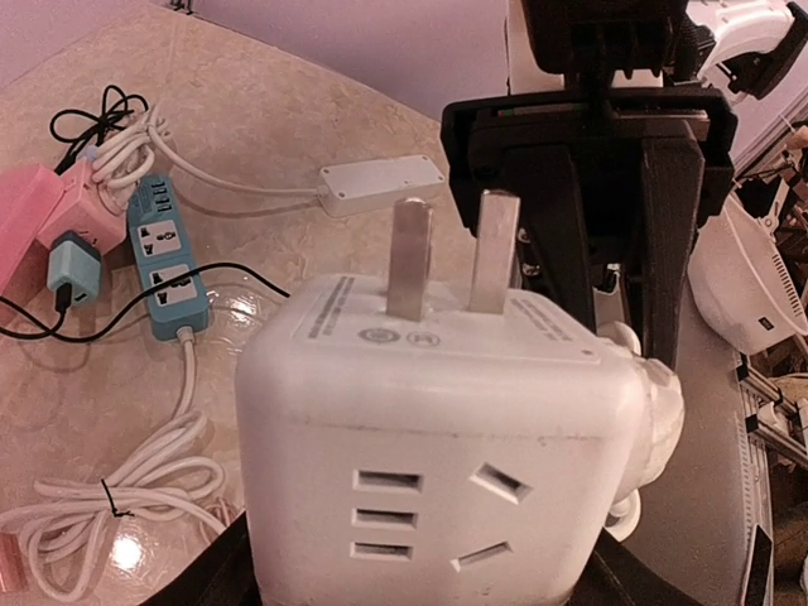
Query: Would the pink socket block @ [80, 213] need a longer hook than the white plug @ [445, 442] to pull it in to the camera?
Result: Yes.
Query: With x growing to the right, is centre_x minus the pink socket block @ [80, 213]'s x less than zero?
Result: No.
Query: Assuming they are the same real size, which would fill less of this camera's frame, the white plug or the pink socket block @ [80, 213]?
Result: The pink socket block.
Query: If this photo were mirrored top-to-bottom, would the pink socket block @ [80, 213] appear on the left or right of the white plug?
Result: Left.
